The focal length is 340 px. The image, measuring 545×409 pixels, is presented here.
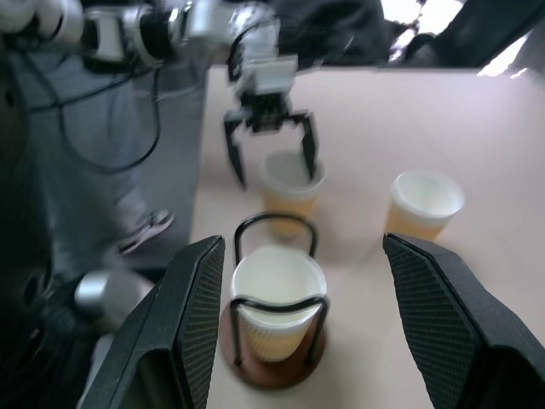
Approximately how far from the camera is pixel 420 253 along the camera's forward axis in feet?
0.277

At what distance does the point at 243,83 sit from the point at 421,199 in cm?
24.8

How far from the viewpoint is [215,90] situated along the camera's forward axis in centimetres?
68.1

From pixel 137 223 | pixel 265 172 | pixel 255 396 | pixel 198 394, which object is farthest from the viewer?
pixel 137 223

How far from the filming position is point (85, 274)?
464mm

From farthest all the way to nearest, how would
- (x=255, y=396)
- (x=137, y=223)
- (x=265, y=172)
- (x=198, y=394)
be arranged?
(x=137, y=223)
(x=265, y=172)
(x=255, y=396)
(x=198, y=394)

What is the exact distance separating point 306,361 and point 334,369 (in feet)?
0.091

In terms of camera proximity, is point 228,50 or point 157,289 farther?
point 228,50

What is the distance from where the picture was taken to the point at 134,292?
475 mm

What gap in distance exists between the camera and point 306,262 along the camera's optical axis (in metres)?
0.277

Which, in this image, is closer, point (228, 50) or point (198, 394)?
point (198, 394)

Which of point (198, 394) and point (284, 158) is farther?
point (284, 158)

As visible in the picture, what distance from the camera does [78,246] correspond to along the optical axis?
885 millimetres

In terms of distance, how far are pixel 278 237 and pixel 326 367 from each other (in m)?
0.162

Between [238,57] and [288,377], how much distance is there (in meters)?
0.324

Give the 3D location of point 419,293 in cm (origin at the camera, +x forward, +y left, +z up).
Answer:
(8.2, -3.7, -2.2)

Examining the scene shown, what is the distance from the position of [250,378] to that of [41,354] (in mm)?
213

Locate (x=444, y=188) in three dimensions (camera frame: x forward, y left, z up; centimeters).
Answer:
(38.0, -20.2, 1.8)

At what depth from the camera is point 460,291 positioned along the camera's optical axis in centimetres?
6.9

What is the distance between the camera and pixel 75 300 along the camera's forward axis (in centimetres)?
43.7

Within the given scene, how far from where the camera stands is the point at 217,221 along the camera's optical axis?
17.18 inches

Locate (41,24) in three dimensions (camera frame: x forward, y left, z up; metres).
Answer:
(0.348, 0.236, 0.188)

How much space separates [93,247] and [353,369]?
2.659ft
